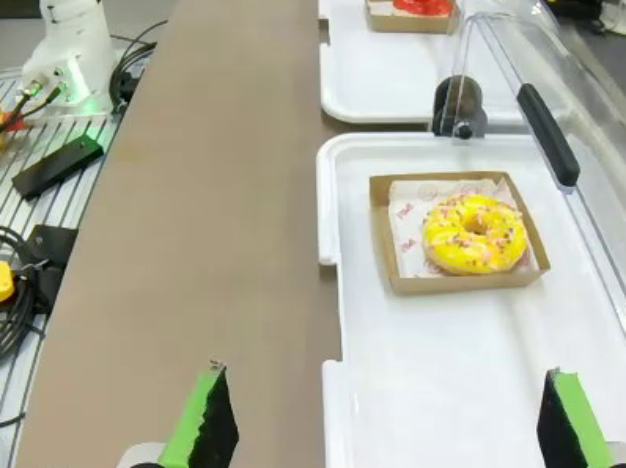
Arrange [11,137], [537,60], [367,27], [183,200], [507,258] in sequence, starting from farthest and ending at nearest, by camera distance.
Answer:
[11,137] > [367,27] > [183,200] > [507,258] > [537,60]

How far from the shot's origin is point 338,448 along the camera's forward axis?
1.197 feet

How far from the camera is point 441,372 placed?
16.55 inches

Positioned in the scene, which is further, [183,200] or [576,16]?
[576,16]

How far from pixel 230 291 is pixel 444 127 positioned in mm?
284

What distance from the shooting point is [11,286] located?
65.1 cm

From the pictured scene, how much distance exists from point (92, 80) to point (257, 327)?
674 mm

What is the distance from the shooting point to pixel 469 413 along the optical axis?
1.298ft

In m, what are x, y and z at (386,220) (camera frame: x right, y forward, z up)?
(0.068, 0.528, 0.012)

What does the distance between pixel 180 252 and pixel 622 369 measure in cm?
40.5

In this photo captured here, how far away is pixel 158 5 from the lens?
9.553 ft

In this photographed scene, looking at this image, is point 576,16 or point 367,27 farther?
point 576,16

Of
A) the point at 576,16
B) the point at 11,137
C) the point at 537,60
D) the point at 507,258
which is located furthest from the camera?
the point at 576,16

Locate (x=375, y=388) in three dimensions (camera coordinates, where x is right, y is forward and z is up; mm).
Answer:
(45, 415, -116)

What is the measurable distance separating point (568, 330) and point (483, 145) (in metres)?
0.233

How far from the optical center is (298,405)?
1.361ft

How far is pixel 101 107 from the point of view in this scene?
0.941 metres

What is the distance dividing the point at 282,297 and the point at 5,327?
391 millimetres

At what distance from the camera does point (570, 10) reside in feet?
9.615

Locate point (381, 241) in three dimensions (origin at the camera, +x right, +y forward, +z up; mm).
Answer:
(62, 513, -6)

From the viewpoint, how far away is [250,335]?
0.461m

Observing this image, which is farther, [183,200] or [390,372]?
[183,200]

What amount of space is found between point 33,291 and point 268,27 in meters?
0.511
